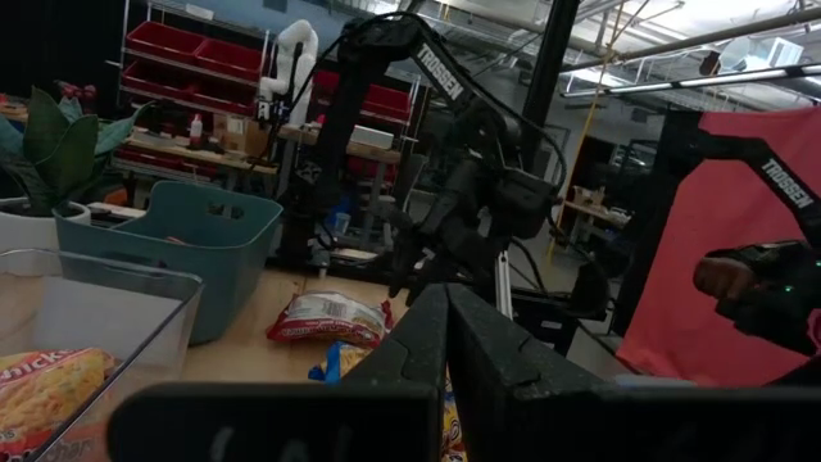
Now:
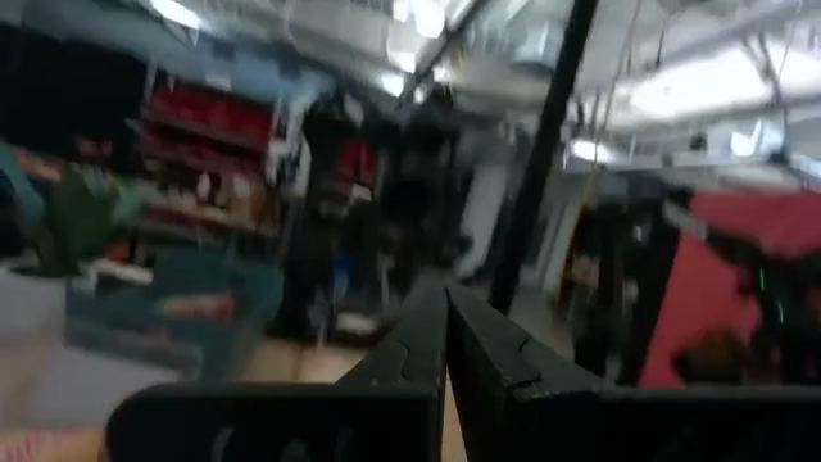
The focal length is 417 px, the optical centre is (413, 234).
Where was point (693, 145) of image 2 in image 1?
[705, 62]
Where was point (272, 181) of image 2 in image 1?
[265, 118]
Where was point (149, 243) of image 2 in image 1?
[147, 188]
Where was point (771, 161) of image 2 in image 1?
[787, 75]
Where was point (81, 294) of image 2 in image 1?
[71, 225]
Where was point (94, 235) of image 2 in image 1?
[80, 169]
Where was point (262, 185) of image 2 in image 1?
[255, 123]
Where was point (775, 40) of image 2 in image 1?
out of view
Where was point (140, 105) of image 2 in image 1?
[121, 40]
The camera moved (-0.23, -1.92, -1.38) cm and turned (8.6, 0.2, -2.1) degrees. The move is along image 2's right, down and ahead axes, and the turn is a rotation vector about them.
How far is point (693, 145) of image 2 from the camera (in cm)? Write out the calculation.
Same point in image 1: (705, 62)
Lens distortion: small
With the camera's turn undone = (705, 62) rotated by (-8.6, -0.2, 2.1) degrees = (694, 142)
Parallax in y = 142 - 145 = -3 px, too small to triangulate
Depth by eye ≈ 388.4 cm
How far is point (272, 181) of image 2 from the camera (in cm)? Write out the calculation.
Same point in image 1: (265, 118)
Lens distortion: small
With the camera's turn undone = (265, 118) rotated by (-8.6, -0.2, 2.1) degrees = (271, 178)
Parallax in y = 178 - 181 = -3 px, too small to triangulate
Depth by eye ≈ 229.2 cm
